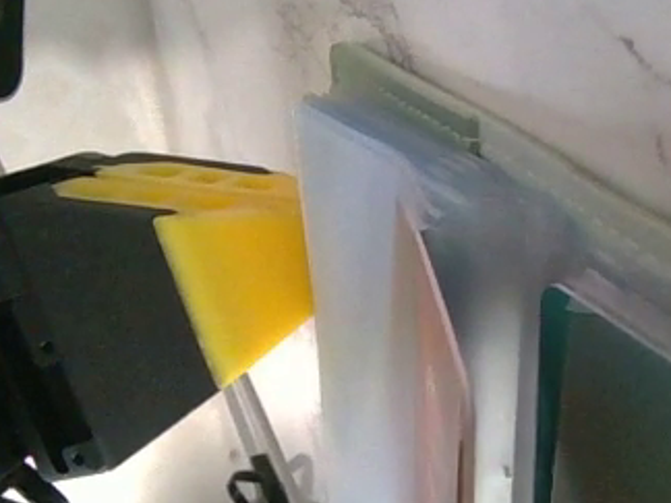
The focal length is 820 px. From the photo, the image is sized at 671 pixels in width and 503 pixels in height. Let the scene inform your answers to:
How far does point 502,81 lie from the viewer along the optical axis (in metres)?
0.10

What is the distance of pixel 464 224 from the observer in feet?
0.32

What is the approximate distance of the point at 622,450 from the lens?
3.27 inches

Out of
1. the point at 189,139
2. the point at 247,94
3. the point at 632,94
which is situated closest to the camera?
the point at 632,94

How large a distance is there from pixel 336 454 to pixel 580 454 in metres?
0.07

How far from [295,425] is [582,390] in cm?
26.9

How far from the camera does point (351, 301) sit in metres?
0.13

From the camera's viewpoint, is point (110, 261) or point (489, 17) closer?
point (489, 17)

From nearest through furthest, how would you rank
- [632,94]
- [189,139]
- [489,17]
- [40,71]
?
[632,94] → [489,17] → [189,139] → [40,71]

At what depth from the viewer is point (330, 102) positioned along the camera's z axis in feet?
0.44

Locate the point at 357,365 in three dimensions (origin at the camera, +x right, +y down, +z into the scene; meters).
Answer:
(0.004, 0.019, 0.136)

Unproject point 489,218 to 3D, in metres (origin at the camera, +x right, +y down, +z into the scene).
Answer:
(0.019, -0.004, 0.097)

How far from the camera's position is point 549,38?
87 mm

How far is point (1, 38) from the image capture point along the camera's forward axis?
7.66 inches

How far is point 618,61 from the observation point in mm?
76

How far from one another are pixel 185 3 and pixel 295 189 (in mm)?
234

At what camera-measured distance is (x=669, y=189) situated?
0.07 m

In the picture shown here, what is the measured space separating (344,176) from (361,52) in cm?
3.8

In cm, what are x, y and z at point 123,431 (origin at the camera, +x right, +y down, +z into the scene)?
(-4.2, 3.6, 16.6)

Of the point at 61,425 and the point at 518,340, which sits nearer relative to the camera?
the point at 518,340

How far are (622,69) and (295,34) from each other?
13.2 cm

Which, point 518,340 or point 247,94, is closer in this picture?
point 518,340

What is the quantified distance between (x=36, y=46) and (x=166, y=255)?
49.9 cm
